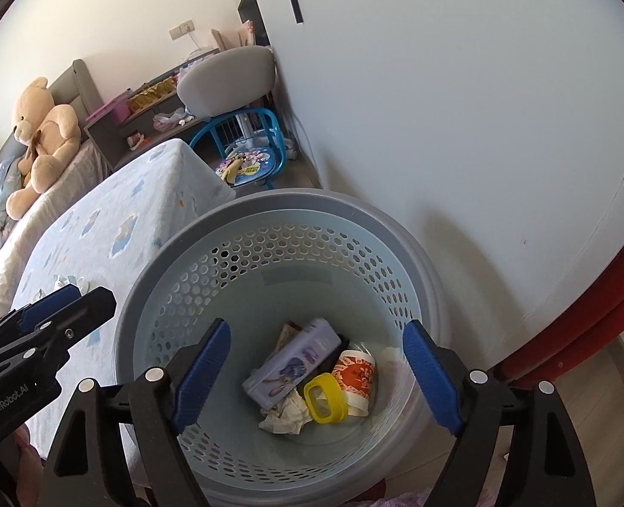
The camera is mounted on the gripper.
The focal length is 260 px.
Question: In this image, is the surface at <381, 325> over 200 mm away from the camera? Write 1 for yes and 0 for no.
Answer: 1

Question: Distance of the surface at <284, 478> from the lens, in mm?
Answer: 136 mm.

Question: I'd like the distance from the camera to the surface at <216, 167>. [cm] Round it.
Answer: 101 cm.

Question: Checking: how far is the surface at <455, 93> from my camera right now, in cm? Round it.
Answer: 14 cm.

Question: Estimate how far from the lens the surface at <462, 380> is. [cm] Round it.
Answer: 7 cm.

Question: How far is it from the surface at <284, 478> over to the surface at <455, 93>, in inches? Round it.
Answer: 12 in.

